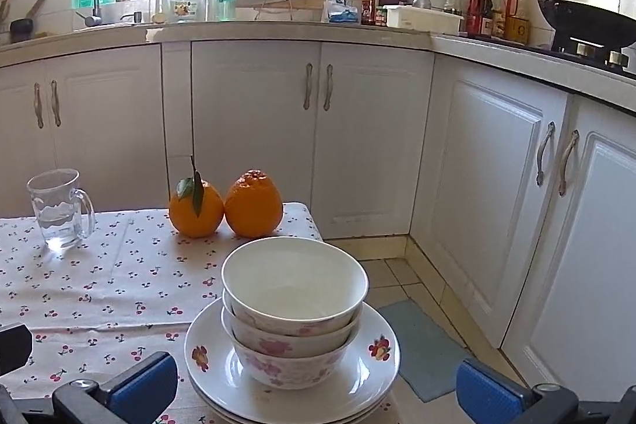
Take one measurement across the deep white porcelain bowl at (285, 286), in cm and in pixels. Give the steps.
True size ≈ 11.1 cm
Edge pixels: (224, 286), (368, 286)
Apparent size = 368 − 224 = 144 px
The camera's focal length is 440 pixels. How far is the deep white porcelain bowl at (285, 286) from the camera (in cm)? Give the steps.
Distance = focal length × true size / apparent size = 440 × 11.1 / 144 = 33.9 cm
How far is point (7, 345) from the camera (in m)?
0.143
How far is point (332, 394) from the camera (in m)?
0.345
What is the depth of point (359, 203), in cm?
149.6
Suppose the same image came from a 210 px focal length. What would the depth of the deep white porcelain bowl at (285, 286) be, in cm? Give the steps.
Distance = focal length × true size / apparent size = 210 × 11.1 / 144 = 16.2 cm
